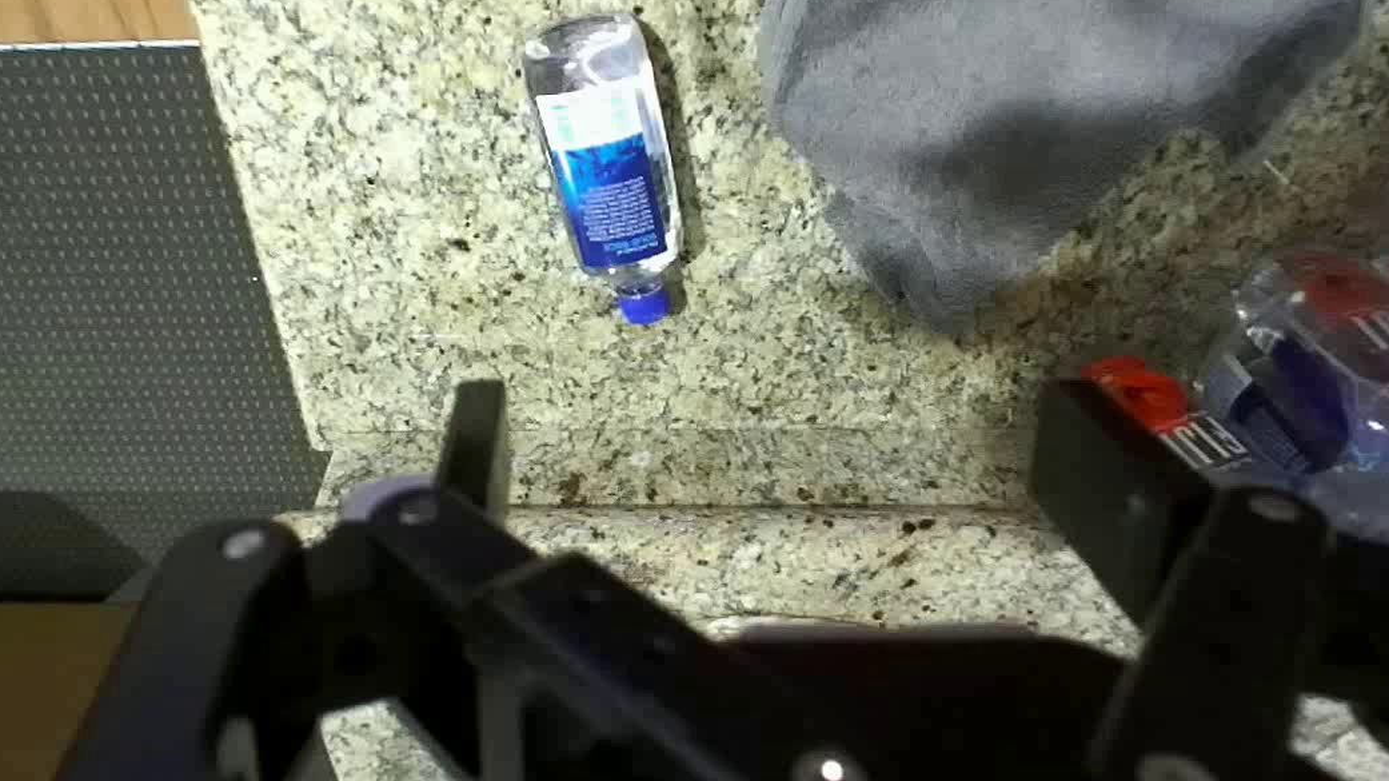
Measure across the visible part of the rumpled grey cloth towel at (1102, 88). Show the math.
Real span ≈ 26.1 cm
Opposite edges: (763, 88), (1305, 88)
Span in pixels = 1305 − 763 = 542 px
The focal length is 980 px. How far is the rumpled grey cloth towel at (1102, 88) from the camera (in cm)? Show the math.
Depth = focal length × real span ÷ span in pixels = 980 × 26.1 ÷ 542 = 47.2 cm
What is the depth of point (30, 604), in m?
2.182
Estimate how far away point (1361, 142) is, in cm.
55.2
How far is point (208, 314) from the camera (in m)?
1.713
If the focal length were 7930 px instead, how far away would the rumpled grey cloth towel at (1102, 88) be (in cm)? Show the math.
Depth = focal length × real span ÷ span in pixels = 7930 × 26.1 ÷ 542 = 381.9 cm
